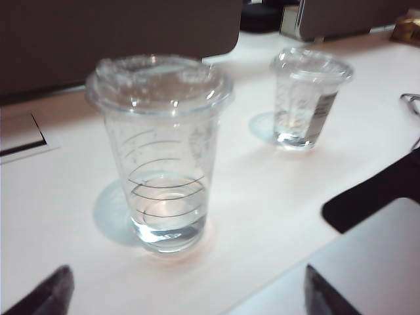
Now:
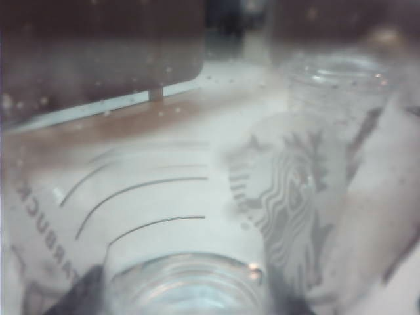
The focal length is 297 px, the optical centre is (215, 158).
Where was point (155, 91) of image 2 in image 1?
[199, 59]
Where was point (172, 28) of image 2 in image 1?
[217, 9]
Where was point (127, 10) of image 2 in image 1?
out of view
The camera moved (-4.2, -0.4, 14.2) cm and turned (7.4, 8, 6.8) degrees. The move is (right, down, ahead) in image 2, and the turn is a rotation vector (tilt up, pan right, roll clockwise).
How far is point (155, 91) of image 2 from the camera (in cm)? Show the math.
Match in image 1: (199, 59)
Lens distortion: small
With the camera's turn undone = (199, 59) rotated by (-7.4, -8, -6.8) degrees = (149, 104)
Disparity in y = 104 - 91 = 13 px
Pixels from centre = 104 - 158 = -54 px
Depth = (focal length * move down - pixels from centre * move ahead) / disparity = (297 * (-0.4) - (-54) * 14.2) / 13 = (-118.8 - (-766.8)) / 13 = 648 / 13 = 49.8 cm
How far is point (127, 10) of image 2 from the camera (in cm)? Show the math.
Match in image 1: out of view, so can't triangulate
Depth by eye ≈ 39.7 cm
